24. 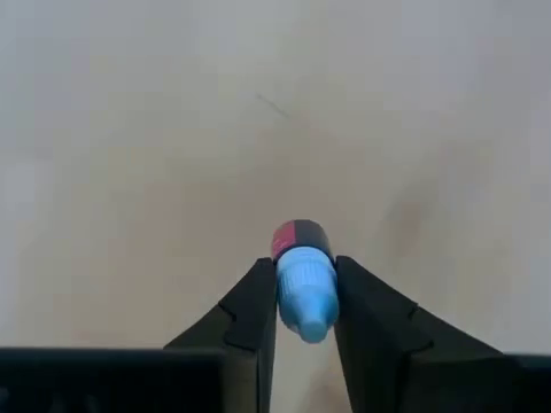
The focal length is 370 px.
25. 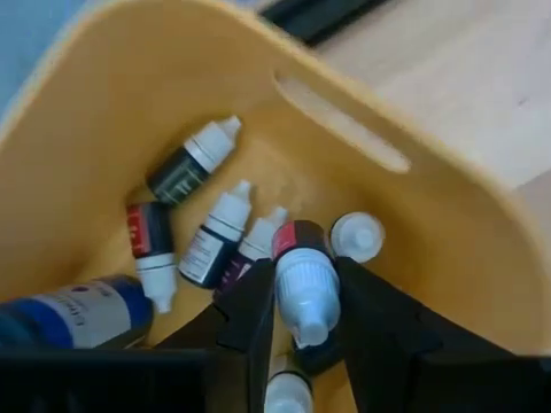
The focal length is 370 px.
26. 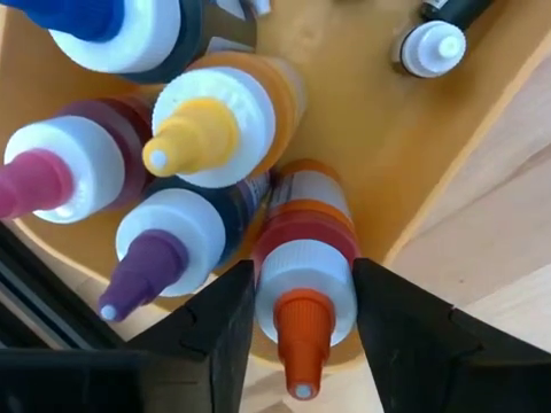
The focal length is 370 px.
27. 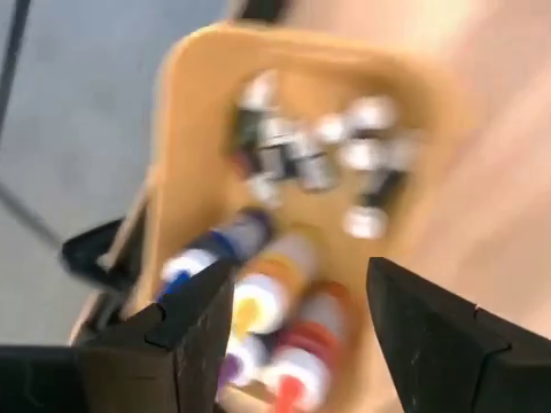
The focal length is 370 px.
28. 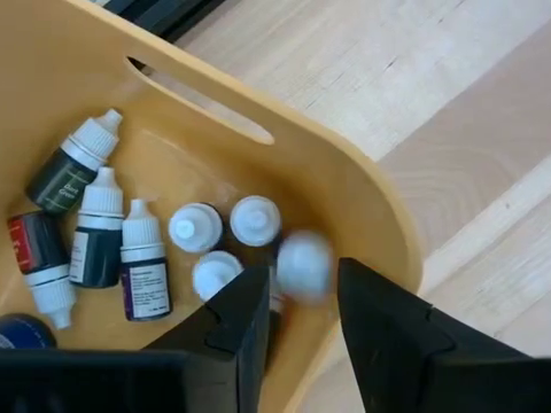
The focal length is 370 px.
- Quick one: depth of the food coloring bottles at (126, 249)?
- Close to 142 mm.
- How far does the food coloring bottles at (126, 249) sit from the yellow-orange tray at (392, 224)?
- approx 102 mm
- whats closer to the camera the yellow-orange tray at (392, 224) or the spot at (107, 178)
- The yellow-orange tray at (392, 224).
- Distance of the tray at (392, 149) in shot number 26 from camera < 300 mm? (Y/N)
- Y
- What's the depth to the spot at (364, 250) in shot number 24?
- The camera is 152 mm from the spot at (364, 250) in shot number 24.
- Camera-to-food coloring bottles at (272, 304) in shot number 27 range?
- About 178 mm.
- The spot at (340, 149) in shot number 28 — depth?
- Depth: 87 mm.
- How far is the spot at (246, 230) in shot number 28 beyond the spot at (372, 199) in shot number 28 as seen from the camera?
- I'd say 42 mm.
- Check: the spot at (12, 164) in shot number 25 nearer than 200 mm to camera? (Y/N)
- Y
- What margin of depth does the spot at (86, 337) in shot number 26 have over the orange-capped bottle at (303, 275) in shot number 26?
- About 127 mm further away.
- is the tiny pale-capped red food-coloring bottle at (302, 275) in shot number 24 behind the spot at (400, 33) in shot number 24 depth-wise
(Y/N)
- N
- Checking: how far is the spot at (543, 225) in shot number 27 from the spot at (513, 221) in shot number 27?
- About 15 mm.
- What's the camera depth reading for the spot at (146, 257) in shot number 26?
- 80 mm, roughly.
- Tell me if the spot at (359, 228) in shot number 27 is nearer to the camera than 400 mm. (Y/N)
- Y
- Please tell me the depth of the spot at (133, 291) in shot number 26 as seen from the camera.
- About 74 mm from the camera.
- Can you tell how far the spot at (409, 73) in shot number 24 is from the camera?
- Roughly 143 mm.
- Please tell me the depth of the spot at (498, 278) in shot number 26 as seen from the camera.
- It's roughly 187 mm from the lens.
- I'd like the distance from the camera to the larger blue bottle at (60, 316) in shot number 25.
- About 111 mm.
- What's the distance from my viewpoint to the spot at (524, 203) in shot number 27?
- 220 mm, roughly.
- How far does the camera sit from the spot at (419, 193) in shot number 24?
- I'd say 149 mm.
